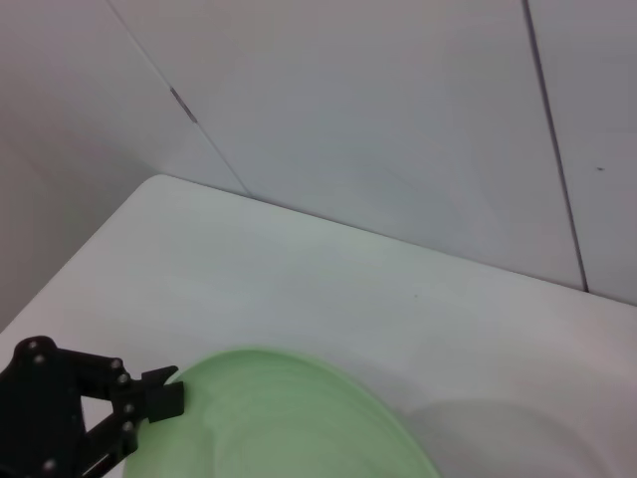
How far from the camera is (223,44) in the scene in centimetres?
46.0

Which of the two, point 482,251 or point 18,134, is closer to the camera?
point 482,251

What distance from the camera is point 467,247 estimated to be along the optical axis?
503mm

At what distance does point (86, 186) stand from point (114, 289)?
1.456ft

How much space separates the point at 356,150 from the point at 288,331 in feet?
0.599

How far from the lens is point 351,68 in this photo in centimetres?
39.4

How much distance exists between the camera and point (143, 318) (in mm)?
650

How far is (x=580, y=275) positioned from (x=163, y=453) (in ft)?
1.045

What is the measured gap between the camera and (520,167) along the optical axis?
380mm

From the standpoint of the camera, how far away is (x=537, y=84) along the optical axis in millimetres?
318

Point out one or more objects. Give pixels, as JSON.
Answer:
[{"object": "plate", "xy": [280, 419]}]

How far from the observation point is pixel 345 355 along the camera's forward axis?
509 millimetres

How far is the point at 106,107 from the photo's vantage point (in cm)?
70.7

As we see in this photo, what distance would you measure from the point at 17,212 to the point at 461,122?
942mm

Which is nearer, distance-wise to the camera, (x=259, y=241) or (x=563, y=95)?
(x=563, y=95)

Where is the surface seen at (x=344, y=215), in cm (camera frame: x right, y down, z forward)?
(1.9, -2.4, 59.0)

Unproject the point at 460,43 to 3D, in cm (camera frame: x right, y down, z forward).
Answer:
(7.2, -10.5, 32.4)

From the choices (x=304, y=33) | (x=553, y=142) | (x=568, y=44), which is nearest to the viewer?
(x=568, y=44)
